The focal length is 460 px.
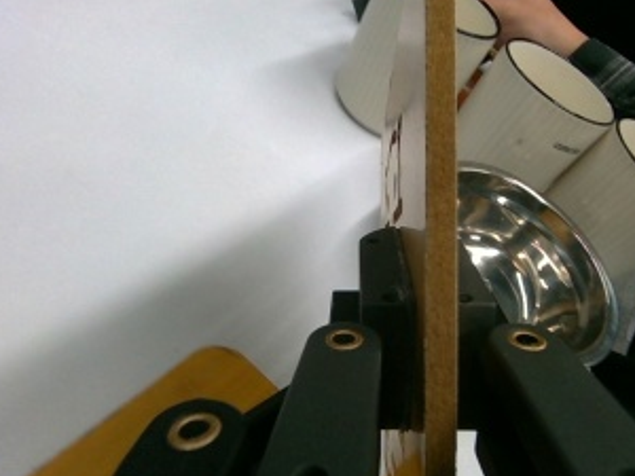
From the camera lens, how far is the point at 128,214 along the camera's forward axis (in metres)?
0.233

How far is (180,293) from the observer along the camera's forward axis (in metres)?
0.218

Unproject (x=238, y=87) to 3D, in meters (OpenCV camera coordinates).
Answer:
(-0.053, -0.102, 0.319)

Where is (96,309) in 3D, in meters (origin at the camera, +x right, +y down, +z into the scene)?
(-0.091, 0.030, 0.202)

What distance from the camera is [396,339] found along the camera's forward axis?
7.9 cm

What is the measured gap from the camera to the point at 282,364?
0.700ft

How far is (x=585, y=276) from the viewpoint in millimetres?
268

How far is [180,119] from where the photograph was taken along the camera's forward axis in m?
0.284

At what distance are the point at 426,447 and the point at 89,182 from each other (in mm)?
222

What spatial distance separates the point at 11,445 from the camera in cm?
16.6

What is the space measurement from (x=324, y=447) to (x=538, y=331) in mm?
41

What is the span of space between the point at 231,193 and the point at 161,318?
0.273 ft

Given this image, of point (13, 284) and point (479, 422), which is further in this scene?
point (13, 284)

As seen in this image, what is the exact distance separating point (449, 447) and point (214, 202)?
211 mm

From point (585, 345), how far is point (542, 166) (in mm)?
123

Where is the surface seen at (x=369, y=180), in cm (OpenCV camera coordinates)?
(3.6, -3.9, 30.9)

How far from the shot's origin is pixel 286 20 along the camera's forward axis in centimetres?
39.4

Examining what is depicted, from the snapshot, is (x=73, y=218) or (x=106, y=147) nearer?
(x=73, y=218)

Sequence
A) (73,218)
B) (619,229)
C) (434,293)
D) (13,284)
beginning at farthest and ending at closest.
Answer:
(619,229) → (73,218) → (13,284) → (434,293)

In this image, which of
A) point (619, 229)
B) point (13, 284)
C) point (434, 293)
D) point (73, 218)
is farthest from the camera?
point (619, 229)

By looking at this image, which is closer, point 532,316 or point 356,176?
point 532,316

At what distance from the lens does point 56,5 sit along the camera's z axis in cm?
30.6

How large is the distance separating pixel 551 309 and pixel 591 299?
24 millimetres
